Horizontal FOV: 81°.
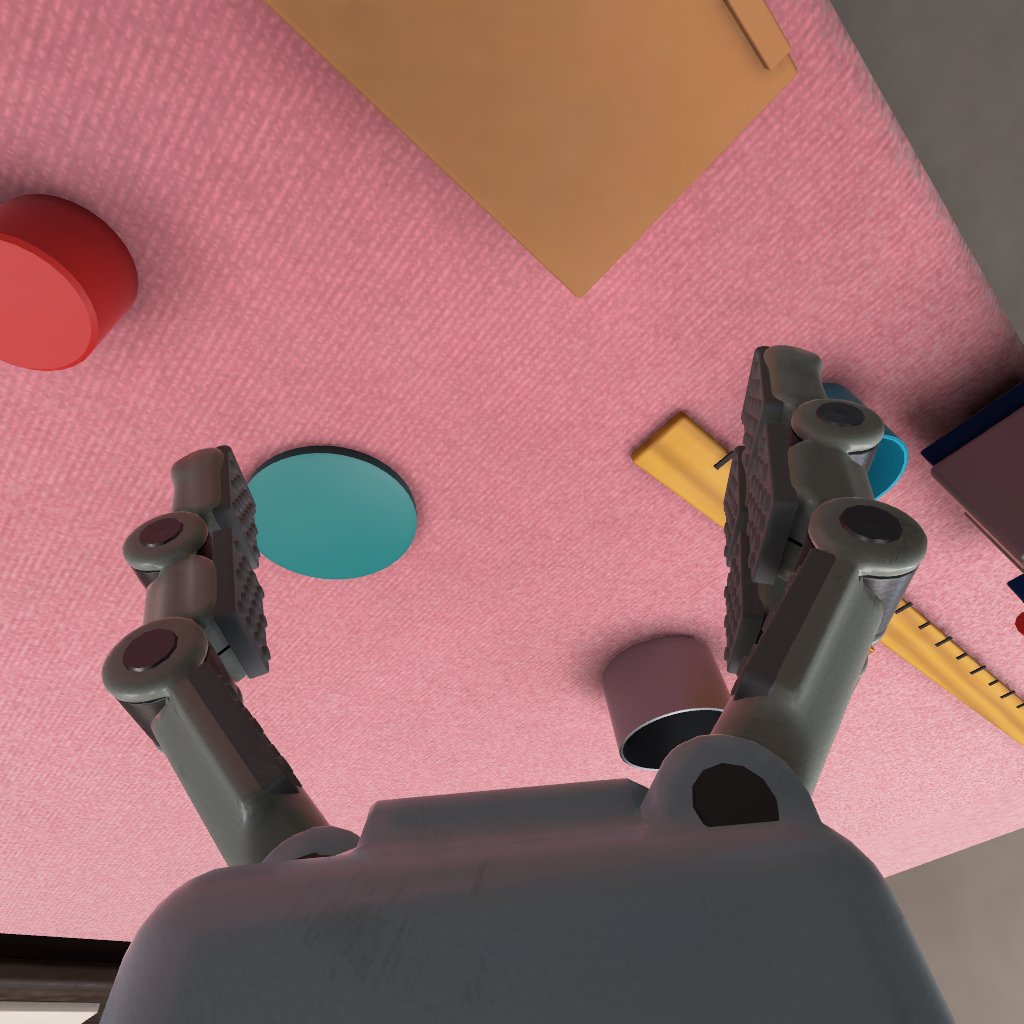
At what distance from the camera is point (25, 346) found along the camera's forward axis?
0.26 m

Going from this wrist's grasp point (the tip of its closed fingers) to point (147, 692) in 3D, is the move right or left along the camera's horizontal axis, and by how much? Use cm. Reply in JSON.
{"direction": "left", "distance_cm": 4.8}

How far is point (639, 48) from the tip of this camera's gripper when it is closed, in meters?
0.14

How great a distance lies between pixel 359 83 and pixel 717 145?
0.395 feet

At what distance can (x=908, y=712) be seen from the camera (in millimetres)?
712

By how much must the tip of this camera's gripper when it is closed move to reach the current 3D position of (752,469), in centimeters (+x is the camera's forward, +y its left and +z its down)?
(-2.3, -5.4, 0.5)

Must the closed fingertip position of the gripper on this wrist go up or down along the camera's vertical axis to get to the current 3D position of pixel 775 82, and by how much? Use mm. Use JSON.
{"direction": "up", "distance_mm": 127}

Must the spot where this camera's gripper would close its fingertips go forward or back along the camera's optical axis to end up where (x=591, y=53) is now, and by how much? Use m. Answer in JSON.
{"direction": "forward", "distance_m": 0.041}

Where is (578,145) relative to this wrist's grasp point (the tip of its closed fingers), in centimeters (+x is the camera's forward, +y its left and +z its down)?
(5.7, -2.8, -11.0)

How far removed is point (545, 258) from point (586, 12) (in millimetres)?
72

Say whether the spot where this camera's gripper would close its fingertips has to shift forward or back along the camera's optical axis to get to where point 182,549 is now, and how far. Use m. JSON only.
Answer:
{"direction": "back", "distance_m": 0.034}

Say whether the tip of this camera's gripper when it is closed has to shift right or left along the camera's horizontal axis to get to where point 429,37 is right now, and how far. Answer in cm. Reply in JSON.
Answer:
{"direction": "left", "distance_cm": 2.0}

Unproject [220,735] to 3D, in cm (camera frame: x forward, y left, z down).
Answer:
(8.1, 4.0, 3.0)

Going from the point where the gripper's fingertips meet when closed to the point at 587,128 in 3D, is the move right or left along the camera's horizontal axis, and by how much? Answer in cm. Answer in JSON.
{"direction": "right", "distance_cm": 3.0}

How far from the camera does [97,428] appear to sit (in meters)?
0.34

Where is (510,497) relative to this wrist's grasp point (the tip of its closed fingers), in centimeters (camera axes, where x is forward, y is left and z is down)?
(27.1, -0.4, 0.4)

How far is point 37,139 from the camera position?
25.3cm

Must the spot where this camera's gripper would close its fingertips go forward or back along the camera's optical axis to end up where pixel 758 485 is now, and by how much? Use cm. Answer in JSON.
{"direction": "back", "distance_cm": 4.2}

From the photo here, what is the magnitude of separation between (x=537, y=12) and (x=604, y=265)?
0.263ft

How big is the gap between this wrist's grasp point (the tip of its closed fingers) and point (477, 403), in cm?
22.4
